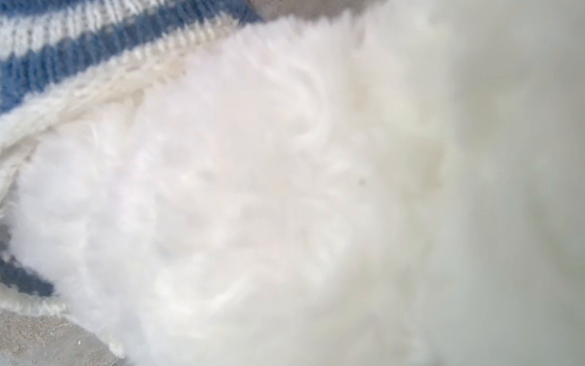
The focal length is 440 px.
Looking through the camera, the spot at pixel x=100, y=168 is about 0.075 m away.
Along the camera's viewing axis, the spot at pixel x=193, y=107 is 0.072 m out.
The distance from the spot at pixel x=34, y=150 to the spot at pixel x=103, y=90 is 0.018 m.
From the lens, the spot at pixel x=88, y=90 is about 0.078 m away.
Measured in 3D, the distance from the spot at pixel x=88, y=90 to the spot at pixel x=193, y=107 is 0.021 m.
